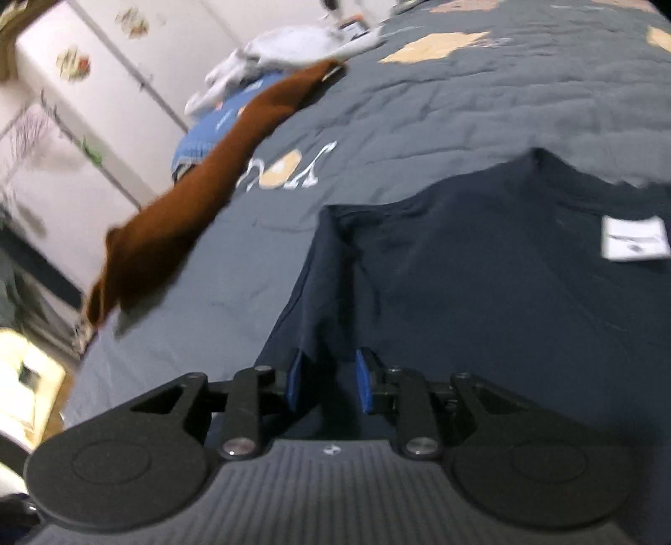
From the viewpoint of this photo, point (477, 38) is 38 centimeters away.
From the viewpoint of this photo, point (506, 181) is 15 centimeters away.
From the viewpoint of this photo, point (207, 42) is 145 centimeters away.
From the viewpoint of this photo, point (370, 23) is 119 centimeters away.
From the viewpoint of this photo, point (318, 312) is 15 centimeters away.
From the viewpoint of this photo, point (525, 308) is 13 centimeters away.
